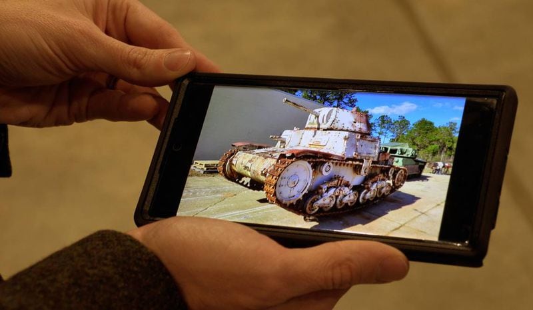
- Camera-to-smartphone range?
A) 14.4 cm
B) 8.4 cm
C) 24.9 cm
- C
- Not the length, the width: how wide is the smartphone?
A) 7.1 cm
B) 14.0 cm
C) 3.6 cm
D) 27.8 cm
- A
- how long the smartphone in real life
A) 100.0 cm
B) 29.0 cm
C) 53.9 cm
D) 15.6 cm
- D
